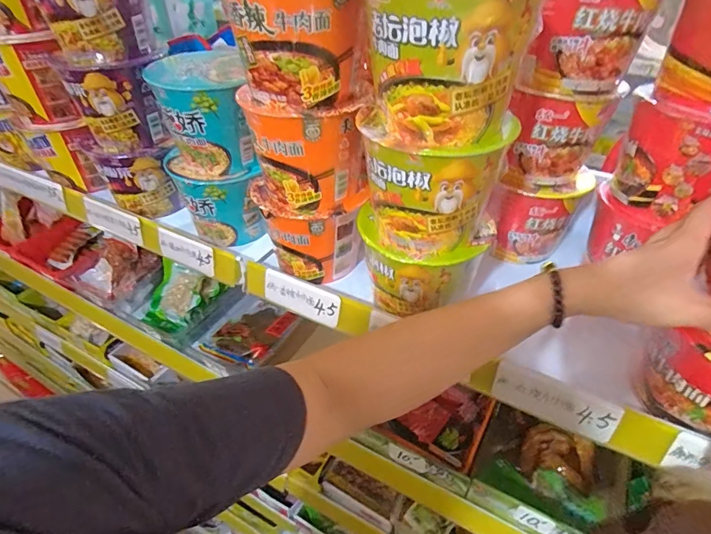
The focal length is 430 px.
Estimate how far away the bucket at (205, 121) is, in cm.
50.4
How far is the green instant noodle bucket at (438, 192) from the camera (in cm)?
39.0
